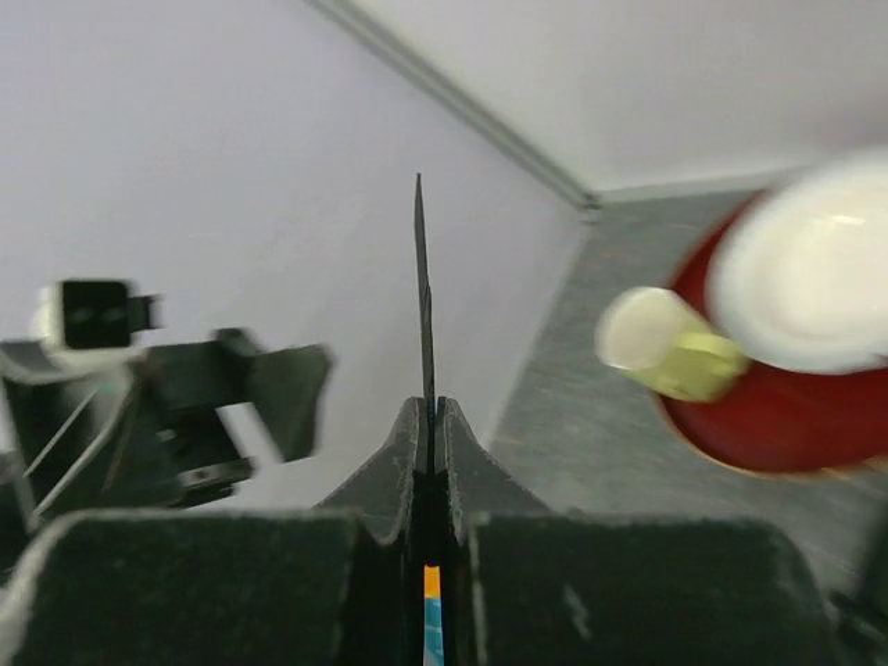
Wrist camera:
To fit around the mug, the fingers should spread 77 millimeters.
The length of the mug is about 133 millimeters.
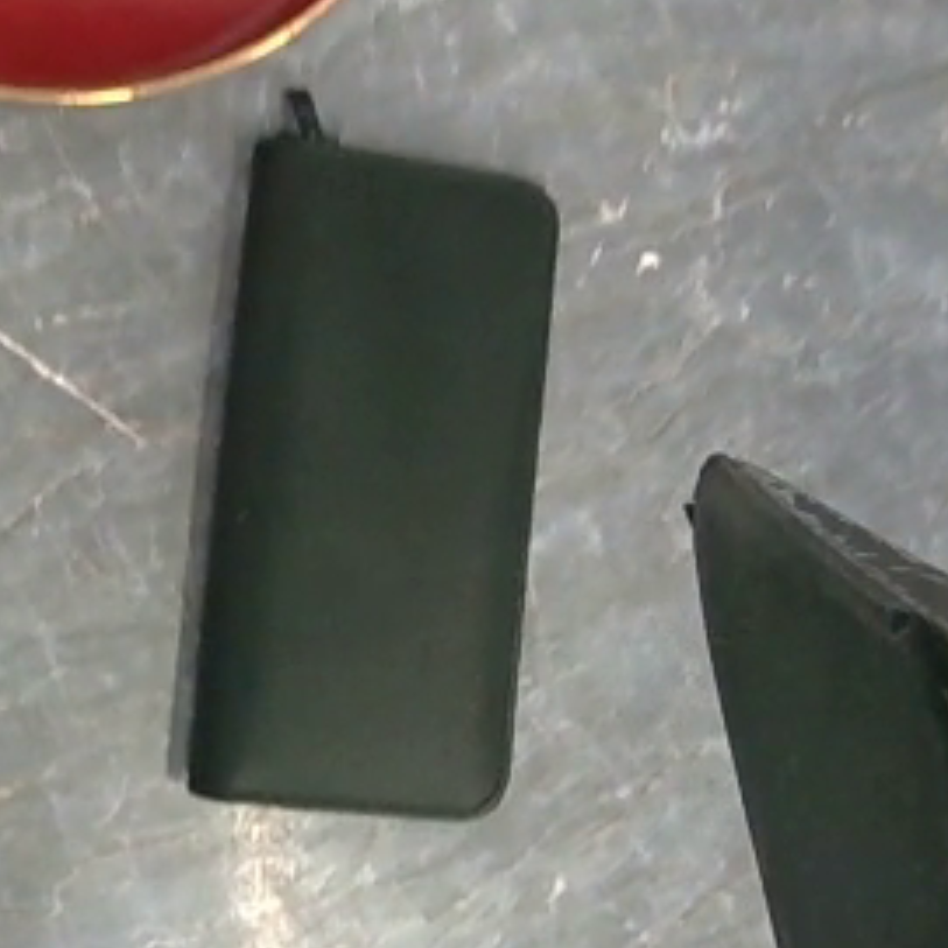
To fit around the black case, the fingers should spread 110 millimeters.
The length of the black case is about 219 millimeters.
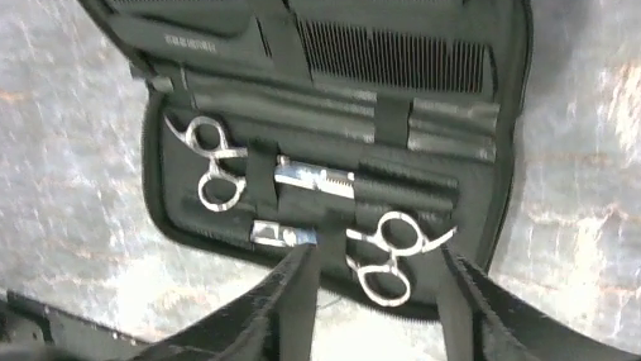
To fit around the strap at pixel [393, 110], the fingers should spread 18 millimeters.
